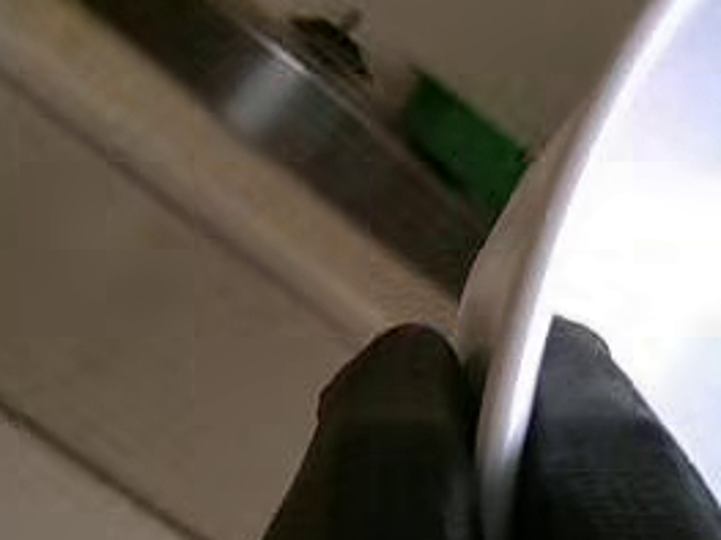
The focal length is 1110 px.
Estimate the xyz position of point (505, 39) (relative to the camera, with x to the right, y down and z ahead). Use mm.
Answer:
(113, -178, 858)

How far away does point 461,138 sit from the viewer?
2.531ft

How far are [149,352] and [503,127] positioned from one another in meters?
0.621

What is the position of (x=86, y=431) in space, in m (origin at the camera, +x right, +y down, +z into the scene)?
(-0.073, 0.043, 0.298)

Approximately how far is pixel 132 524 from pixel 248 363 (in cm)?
5.8

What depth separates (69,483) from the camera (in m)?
0.302

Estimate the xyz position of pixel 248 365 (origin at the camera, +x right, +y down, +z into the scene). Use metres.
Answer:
(-0.029, 0.025, 0.292)

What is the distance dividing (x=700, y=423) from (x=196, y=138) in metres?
0.183

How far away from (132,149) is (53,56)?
0.096ft

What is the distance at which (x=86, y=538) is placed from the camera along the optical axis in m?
0.307

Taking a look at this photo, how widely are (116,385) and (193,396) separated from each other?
0.020m

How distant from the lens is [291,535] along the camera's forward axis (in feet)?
0.213

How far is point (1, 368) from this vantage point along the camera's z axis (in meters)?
0.292

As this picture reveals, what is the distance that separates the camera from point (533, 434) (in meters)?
0.070

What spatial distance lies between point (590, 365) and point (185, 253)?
0.713ft

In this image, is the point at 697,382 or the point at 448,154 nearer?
the point at 697,382

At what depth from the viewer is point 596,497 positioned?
0.212 ft

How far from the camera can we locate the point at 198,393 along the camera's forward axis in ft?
0.965

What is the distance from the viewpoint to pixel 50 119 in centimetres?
27.3
